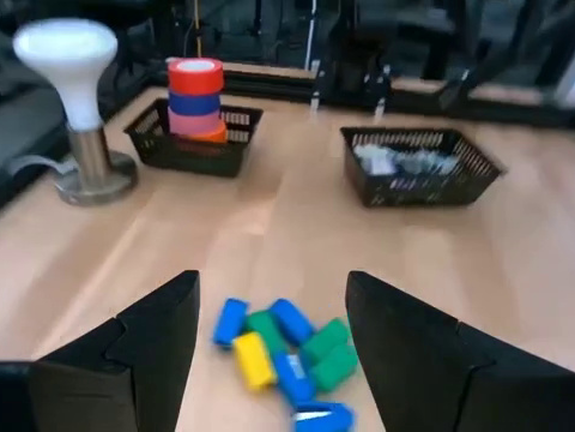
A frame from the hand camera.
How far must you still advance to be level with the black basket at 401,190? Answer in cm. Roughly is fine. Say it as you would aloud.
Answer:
thirty-one centimetres
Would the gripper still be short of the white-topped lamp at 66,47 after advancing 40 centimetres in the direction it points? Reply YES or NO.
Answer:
NO
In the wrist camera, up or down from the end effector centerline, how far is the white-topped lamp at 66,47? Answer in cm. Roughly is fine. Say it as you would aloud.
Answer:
up by eight centimetres
